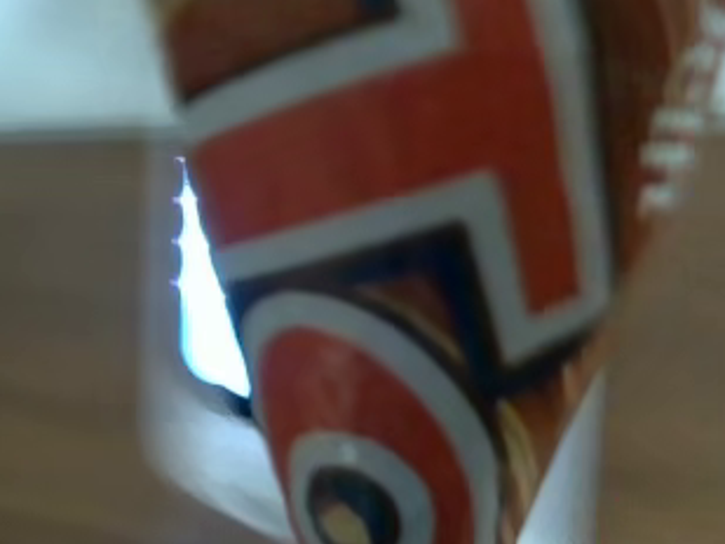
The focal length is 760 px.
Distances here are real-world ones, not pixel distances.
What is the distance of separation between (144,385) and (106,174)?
91 millimetres

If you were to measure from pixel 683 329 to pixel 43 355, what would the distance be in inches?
8.49

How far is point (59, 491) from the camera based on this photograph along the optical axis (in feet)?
0.83

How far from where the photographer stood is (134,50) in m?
0.27

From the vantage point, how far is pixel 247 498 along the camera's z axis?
228mm

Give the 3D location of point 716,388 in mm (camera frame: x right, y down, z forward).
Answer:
(94, 31, 197)

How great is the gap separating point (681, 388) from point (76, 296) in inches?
8.20

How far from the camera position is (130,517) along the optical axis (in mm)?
240

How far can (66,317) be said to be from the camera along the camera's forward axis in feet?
0.92

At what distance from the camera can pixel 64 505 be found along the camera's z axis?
0.25 metres

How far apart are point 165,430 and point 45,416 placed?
0.163 feet

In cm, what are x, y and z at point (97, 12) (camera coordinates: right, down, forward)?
(-8.6, -8.4, 25.6)

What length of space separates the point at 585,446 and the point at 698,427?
0.03 meters

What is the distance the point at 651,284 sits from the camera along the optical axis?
0.21 metres

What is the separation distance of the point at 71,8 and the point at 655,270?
8.00 inches

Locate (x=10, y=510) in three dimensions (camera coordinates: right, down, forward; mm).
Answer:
(-119, 81, 256)

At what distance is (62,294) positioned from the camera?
0.28m

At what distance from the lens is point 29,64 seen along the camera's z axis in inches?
11.57
